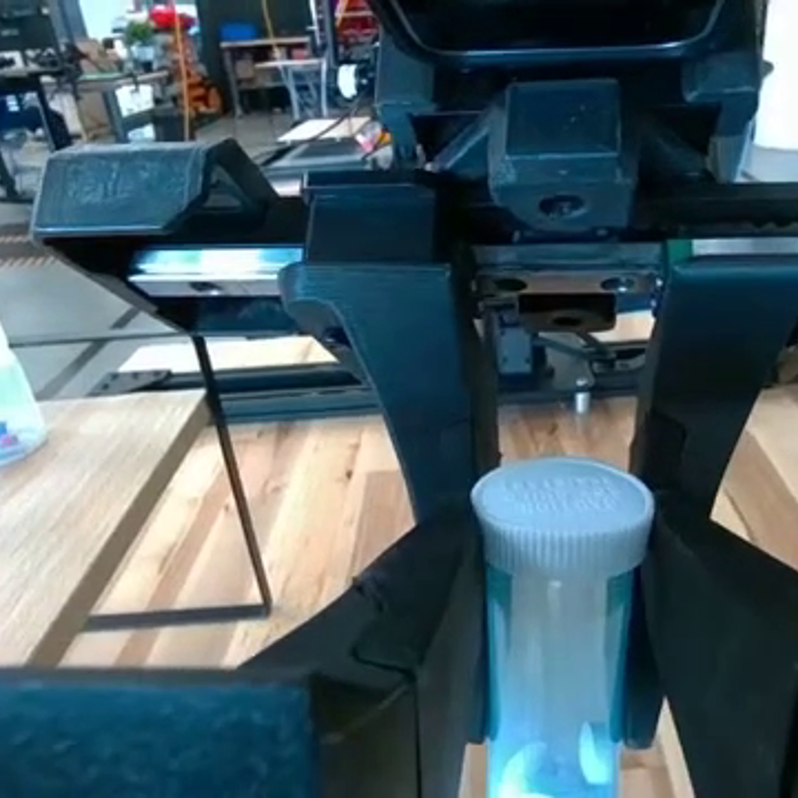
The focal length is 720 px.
**Hey, how wide's the white cap @ (564, 510)?**
From the image, the width of the white cap @ (564, 510) is estimated at 0.023 metres.

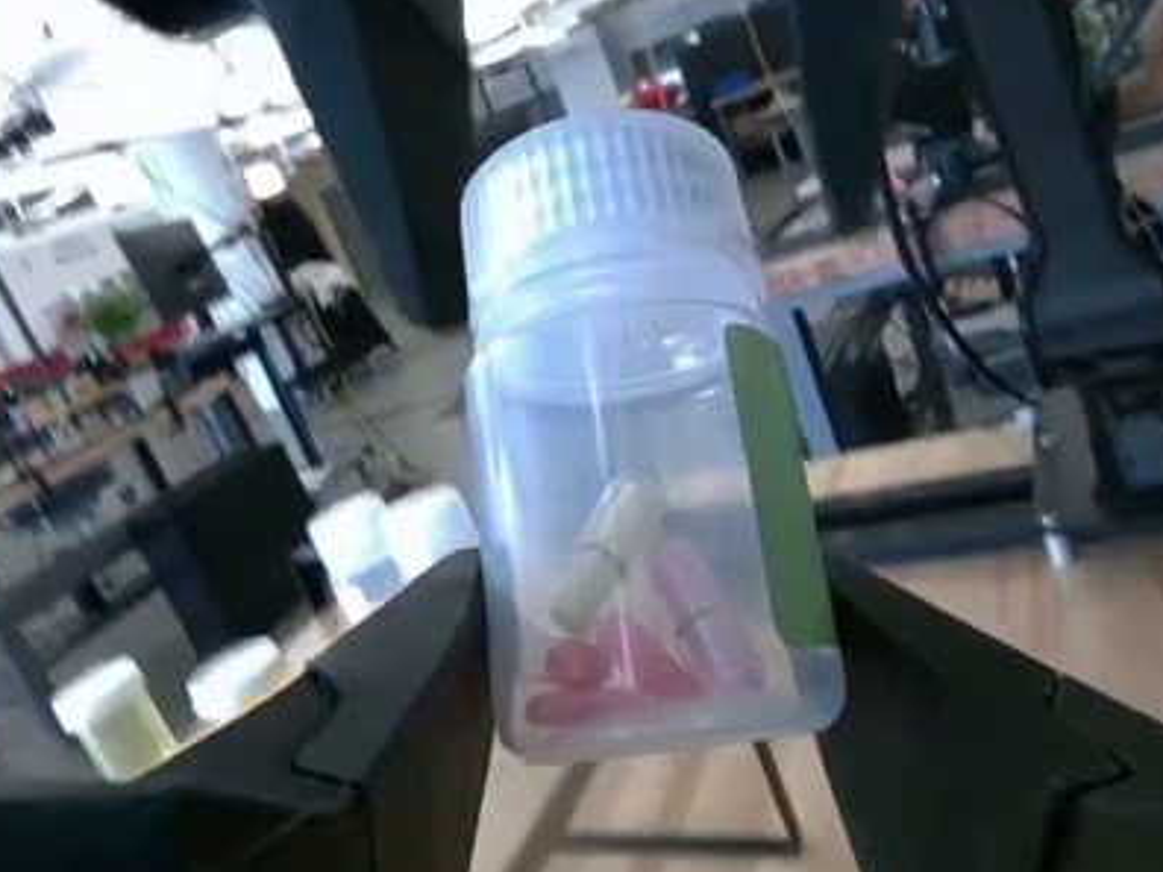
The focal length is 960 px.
**Hey, how wide's the bottle @ (653, 582)?**
From the image, the width of the bottle @ (653, 582) is estimated at 0.034 metres.

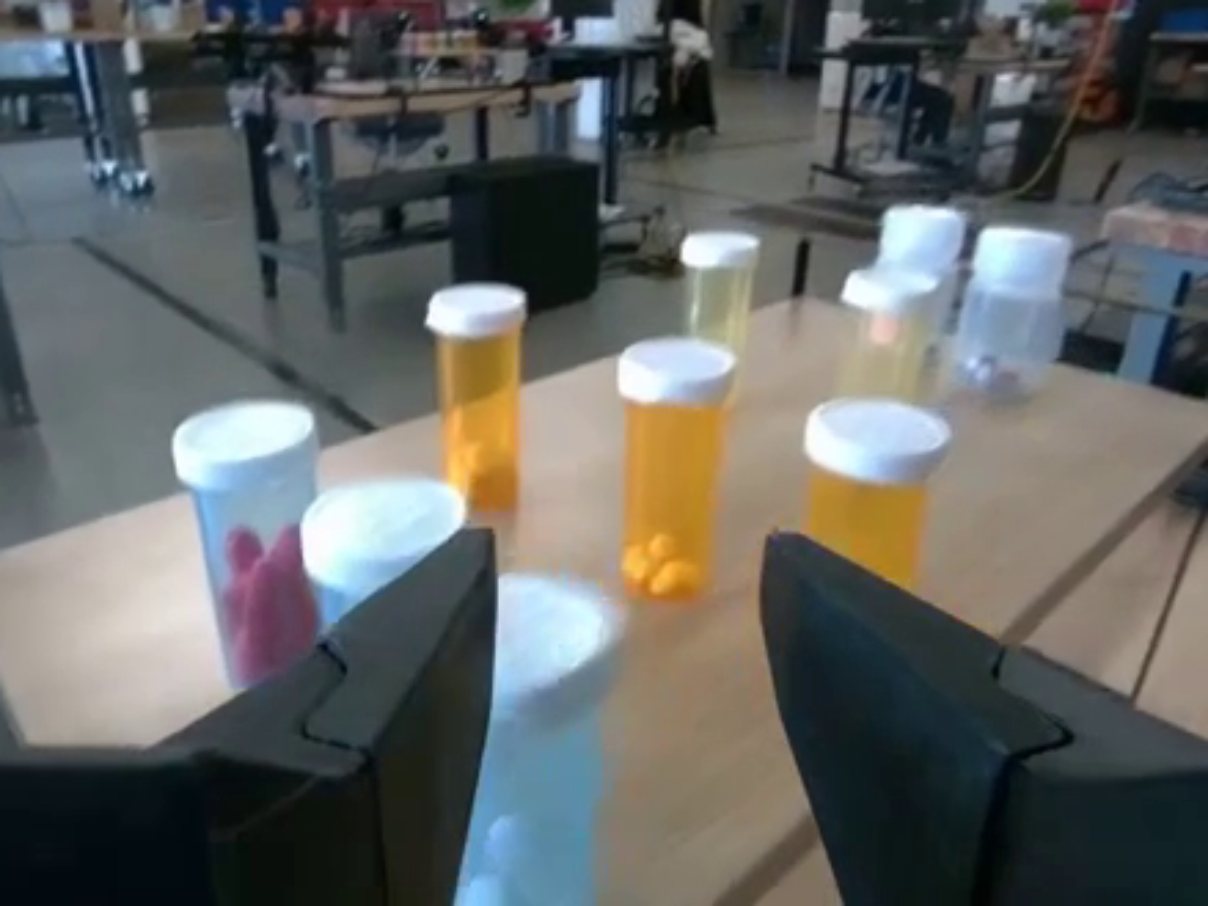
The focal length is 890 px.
**Hey, how wide's the yellow medicine bottle @ (678, 370)?**
From the image, the width of the yellow medicine bottle @ (678, 370) is estimated at 0.022 metres.

